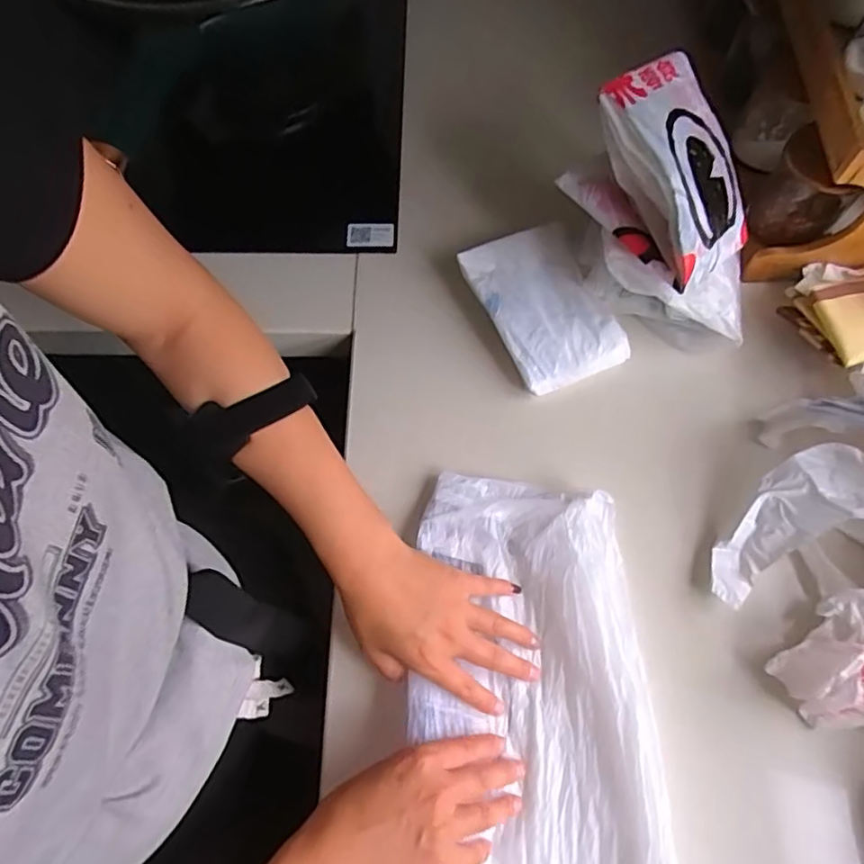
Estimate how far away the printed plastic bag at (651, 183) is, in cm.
52.2
